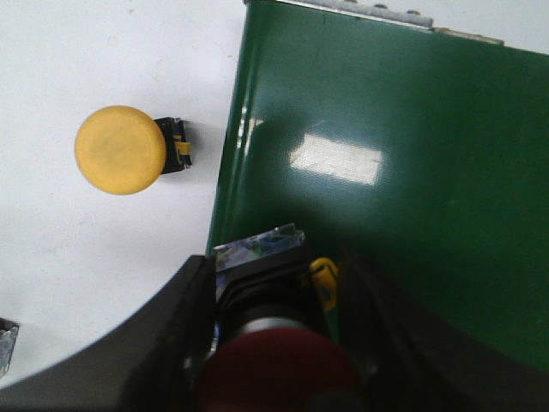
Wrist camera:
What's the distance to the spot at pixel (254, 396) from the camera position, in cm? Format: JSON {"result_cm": 9.1}
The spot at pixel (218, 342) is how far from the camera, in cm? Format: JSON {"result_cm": 12.2}
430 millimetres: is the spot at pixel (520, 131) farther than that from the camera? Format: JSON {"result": false}
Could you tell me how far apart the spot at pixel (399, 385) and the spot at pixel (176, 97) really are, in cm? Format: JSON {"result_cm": 21.3}
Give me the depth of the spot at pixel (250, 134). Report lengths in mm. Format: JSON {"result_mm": 187}
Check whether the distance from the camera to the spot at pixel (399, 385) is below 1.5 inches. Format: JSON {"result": false}
